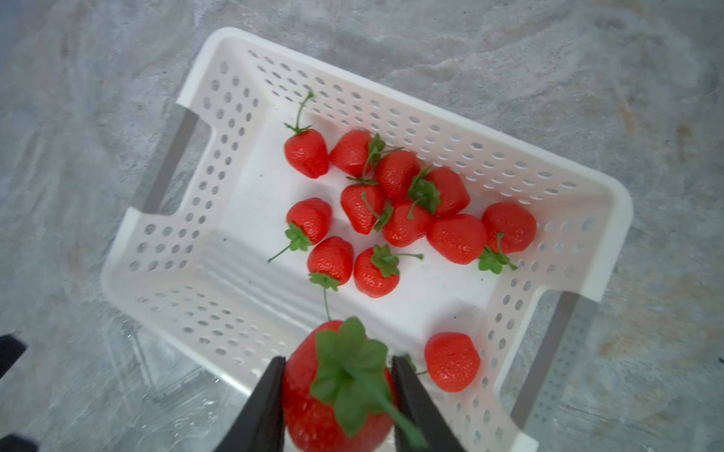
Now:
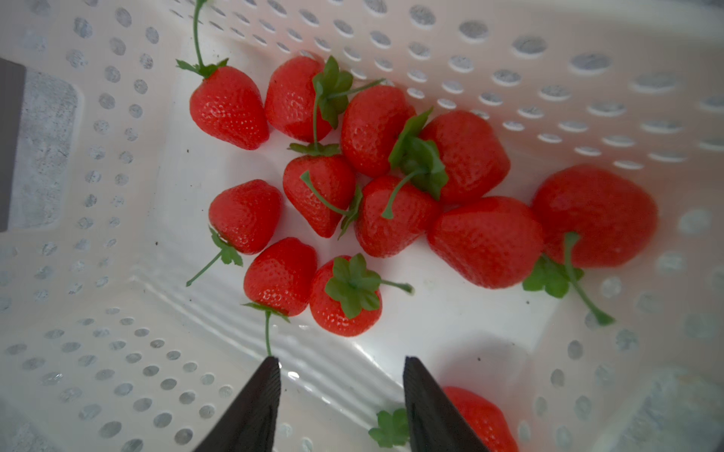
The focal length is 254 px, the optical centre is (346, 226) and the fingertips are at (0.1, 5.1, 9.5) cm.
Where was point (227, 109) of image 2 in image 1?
[313, 153]
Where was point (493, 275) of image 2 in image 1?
[462, 256]
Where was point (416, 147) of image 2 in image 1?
[422, 184]
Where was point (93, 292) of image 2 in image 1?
[177, 271]
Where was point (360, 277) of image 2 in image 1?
[389, 256]
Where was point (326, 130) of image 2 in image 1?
[368, 171]
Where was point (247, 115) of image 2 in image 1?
[321, 158]
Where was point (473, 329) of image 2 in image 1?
[452, 298]
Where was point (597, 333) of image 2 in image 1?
[516, 287]
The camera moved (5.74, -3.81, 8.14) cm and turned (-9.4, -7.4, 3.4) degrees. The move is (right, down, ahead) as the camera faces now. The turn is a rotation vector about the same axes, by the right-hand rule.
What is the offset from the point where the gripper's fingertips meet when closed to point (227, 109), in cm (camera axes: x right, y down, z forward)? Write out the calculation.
Same point in image 1: (313, 153)
Lens distortion: small
Without the rotation = (313, 153) rotated by (9.4, 7.4, -3.4) degrees = (339, 107)
Shift in x = 339 - 227 = 112 px
Pixels from centre = 339 - 346 = -7 px
Depth = (focal length * move right - pixels from centre * move ahead) / shift = (254 * 5.74 - (-7) * 8.14) / 112 = (1457.96 - (-56.98)) / 112 = 1514.94 / 112 = 13.5 cm
Right of the camera ~ -6.3 cm
Down from the camera ~ -5.8 cm
Offset = (right, down, depth) - fingertips = (-6.3, -5.8, 13.5) - (0.1, 5.1, 9.5) = (-6.4, -10.9, 4.0) cm
Between the fingers? no
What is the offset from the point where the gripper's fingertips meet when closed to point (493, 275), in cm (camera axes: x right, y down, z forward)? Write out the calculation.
Same point in image 1: (462, 256)
Lens distortion: small
Without the rotation = (462, 256) rotated by (9.4, 7.4, -3.4) degrees = (504, 206)
Shift in y = 206 - 275 = -69 px
Pixels from centre = 206 - 226 = -20 px
Depth = (focal length * move down - pixels from centre * move ahead) / shift = (254 * (-3.81) - (-20) * 8.14) / (-69) = (-967.74 - (-162.8)) / (-69) = -804.94 / (-69) = 11.7 cm
Right of the camera = (x - centre x) * depth / focal length = (493 - 346) * 11.7 / 254 = 6.8 cm
Down from the camera = (y - centre y) * depth / focal length = (275 - 226) * 11.7 / 254 = 2.3 cm
Offset = (right, down, depth) - fingertips = (6.8, 2.3, 11.7) - (0.1, 5.1, 9.5) = (6.7, -2.8, 2.2) cm
Between the fingers? no
